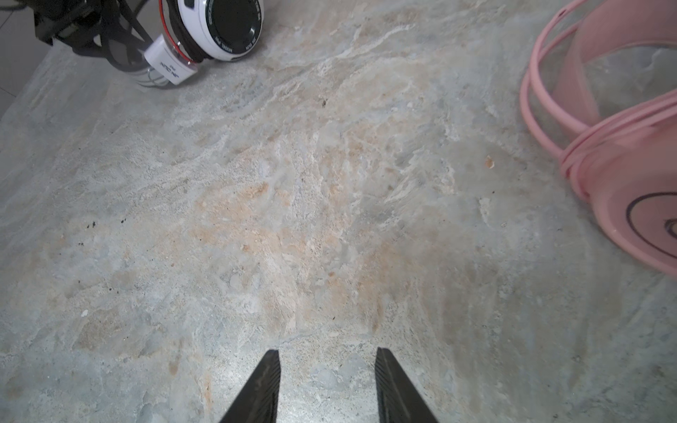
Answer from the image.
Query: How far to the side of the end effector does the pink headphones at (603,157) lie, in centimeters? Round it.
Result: 17 cm to the right
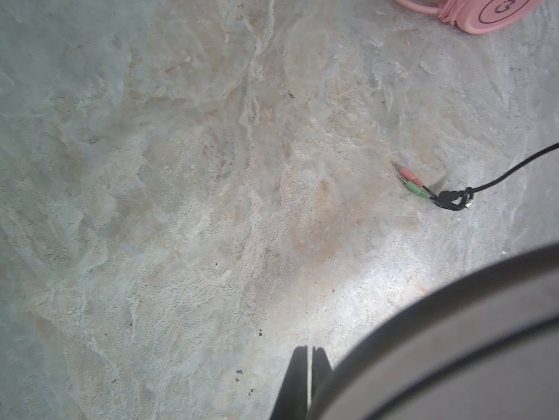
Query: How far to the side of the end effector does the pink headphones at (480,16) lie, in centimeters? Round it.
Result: 23 cm to the right
